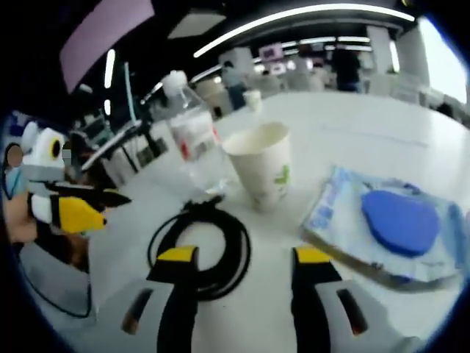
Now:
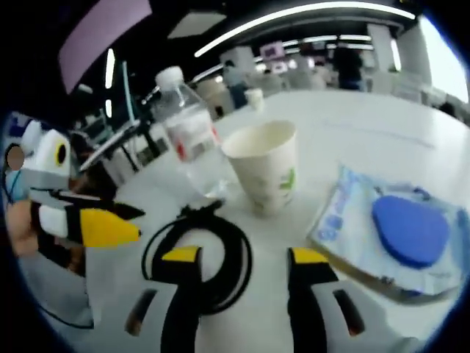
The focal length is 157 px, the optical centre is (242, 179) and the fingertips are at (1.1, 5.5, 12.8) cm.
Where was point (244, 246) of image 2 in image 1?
[243, 237]
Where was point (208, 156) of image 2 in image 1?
[210, 155]
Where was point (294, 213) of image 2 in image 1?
[289, 206]
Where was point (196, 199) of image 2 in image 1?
[197, 195]
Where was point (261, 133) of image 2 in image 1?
[259, 133]
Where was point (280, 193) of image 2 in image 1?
[275, 187]
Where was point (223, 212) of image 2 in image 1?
[224, 206]
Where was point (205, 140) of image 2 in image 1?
[207, 140]
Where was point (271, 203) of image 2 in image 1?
[267, 198]
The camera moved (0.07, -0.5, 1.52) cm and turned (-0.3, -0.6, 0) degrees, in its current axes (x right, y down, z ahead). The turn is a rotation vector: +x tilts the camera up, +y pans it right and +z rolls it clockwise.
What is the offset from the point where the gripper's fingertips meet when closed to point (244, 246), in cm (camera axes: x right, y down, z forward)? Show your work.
Same point in image 1: (243, 237)
Lens distortion: too large to triangulate
Depth ≈ 13.7 cm
Right of the camera ≈ 0.2 cm
Down from the camera ≈ 6.3 cm
From the fingertips = (right, down, depth) − fingertips = (0.2, 6.3, 13.7) − (1.1, 5.5, 12.8) = (-0.9, 0.8, 0.9) cm
Would closing now pinch that exact spot? maybe
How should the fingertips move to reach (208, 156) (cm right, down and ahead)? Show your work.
Same point in image 1: (210, 155)
Lens distortion: small
With the camera's turn undone = (210, 155) rotated by (0.3, 0.6, 0) degrees = (212, 154)
Shift in x = 212 − 208 = 4 px, too small to triangulate
Depth ≈ 18.4 cm
Right of the camera = (x − centre x) × depth ÷ focal length = (208 − 242) × 18.4 ÷ 157 = -4.0 cm
Down from the camera = (y − centre y) × depth ÷ focal length = (156 − 179) × 18.4 ÷ 157 = -2.7 cm
From the fingertips = (right, down, depth) − fingertips = (-4.0, -2.7, 18.4) − (1.1, 5.5, 12.8) = (-5.1, -8.2, 5.6) cm
Would closing now pinch that exact spot? no
